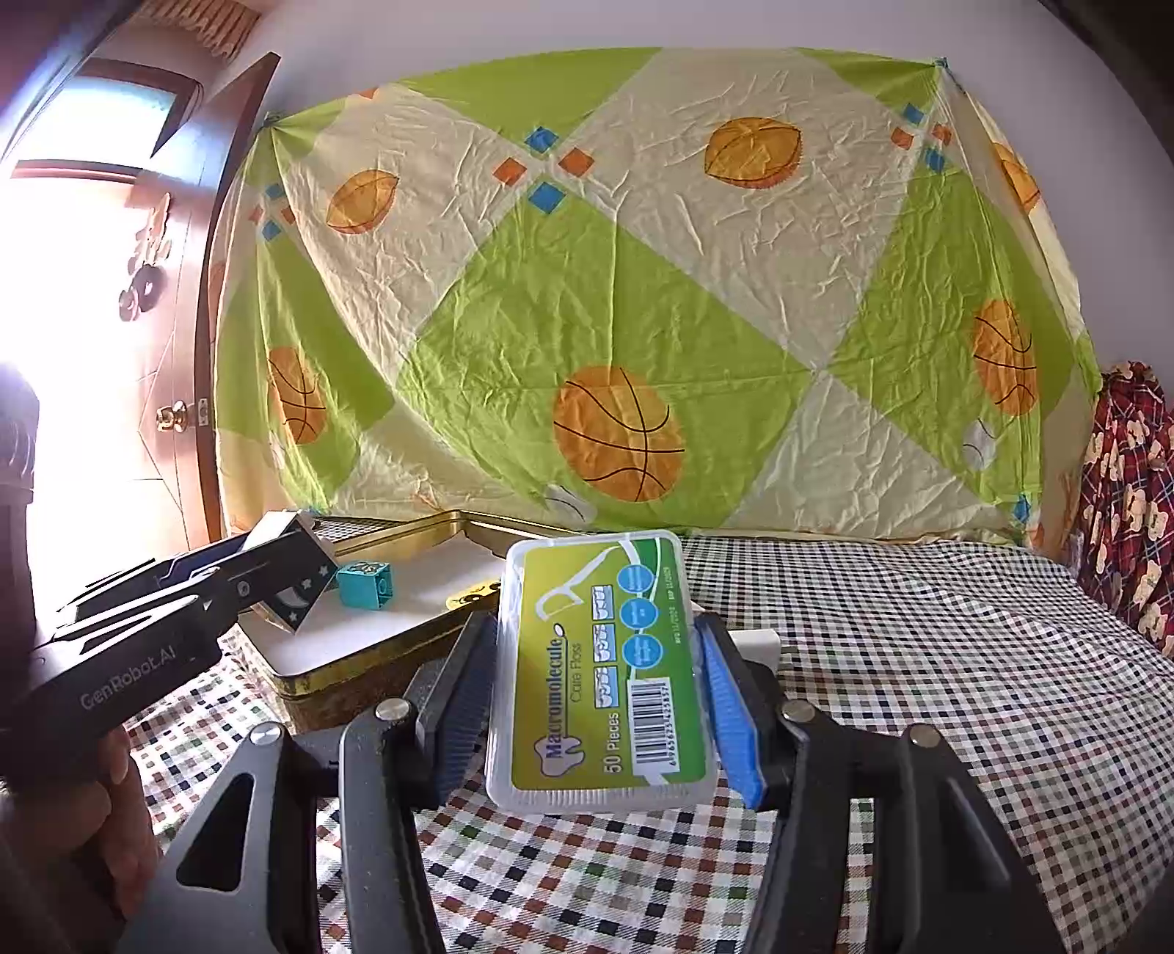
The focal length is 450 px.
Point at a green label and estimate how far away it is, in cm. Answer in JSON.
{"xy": [605, 697], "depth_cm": 9.6}
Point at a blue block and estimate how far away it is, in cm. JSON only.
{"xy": [365, 584], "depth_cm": 33.1}
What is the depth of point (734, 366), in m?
0.475
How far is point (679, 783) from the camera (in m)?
0.080
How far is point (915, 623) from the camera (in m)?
0.295
